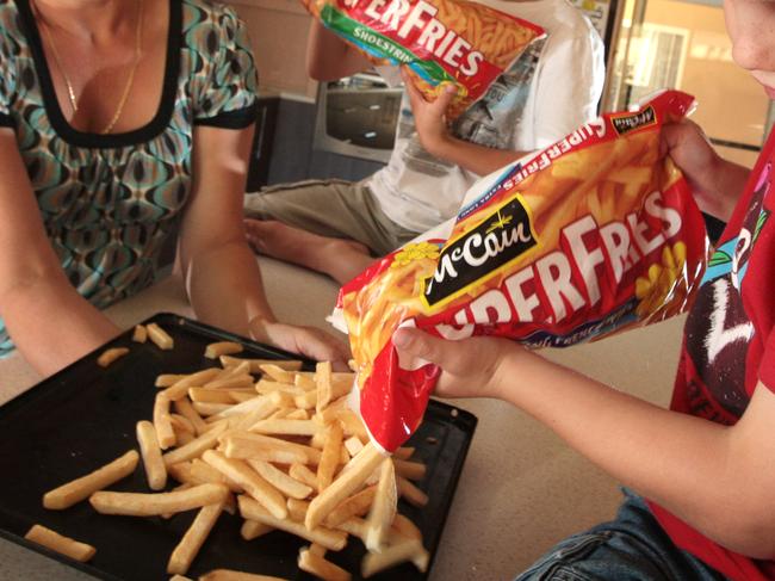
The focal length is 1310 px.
Q1. Would the single fry located at (x=157, y=501) go between two walls 0.035 meters apart? Answer yes or no.
A1. yes

Q2. If you measured the single fry located at (x=157, y=501) with a tape, what would you get along its longest side? No need to be exact.
A2. 0.10 meters

Q3. Which is nearest the camera out of the khaki shorts located at (x=329, y=212) and the second fries bag located at (x=535, y=259)?
A3. the second fries bag

